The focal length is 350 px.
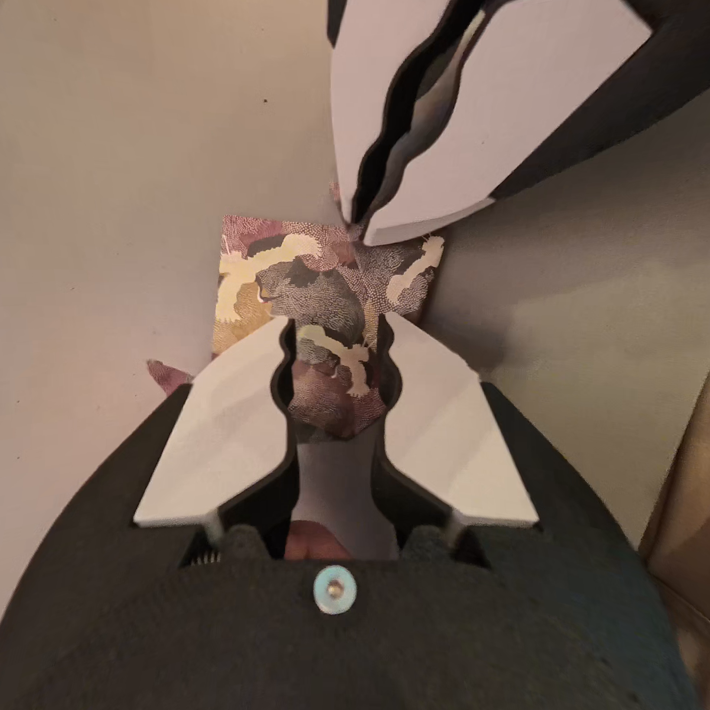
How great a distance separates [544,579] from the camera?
0.184 feet

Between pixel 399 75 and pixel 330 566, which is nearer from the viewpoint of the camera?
pixel 330 566

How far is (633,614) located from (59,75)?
274 mm

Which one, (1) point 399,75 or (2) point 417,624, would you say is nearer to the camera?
(2) point 417,624

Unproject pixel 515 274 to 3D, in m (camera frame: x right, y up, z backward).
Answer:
(0.063, 0.032, -0.142)

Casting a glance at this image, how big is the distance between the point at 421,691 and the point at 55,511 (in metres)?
0.200

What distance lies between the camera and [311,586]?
1.97 inches

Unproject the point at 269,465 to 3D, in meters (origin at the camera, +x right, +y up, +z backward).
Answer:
(-0.018, -0.022, -0.070)

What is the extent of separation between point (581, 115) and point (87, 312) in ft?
0.653

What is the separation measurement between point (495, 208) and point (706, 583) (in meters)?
0.203

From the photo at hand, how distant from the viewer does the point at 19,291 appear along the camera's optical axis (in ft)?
0.538

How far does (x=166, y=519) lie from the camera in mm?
61

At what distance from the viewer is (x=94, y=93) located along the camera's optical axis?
158 mm

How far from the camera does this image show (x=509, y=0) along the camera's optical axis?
0.071 m

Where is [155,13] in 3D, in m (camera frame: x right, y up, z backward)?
(-0.093, 0.159, -0.154)

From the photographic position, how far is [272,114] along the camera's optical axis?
150mm

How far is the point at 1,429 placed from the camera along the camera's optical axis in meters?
0.166

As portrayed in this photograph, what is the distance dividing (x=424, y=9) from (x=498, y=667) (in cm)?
12.3

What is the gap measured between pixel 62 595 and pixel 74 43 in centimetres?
23.5

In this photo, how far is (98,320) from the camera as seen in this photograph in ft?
0.525
